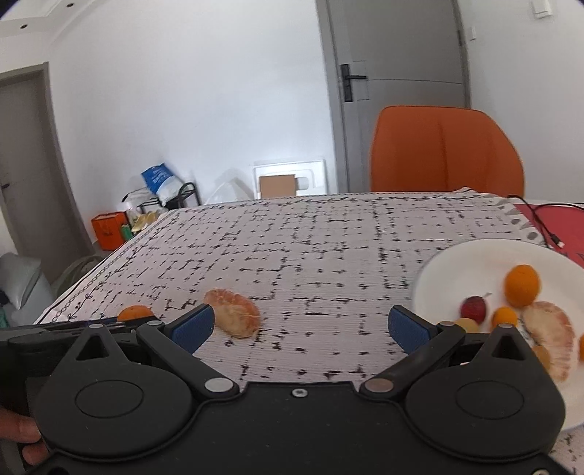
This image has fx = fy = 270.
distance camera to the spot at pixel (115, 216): 1908 millimetres
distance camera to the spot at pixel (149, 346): 70 millimetres
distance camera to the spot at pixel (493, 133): 585 millimetres
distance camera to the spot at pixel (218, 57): 1396 millimetres
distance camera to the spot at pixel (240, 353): 203 millimetres
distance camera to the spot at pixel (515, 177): 557 millimetres
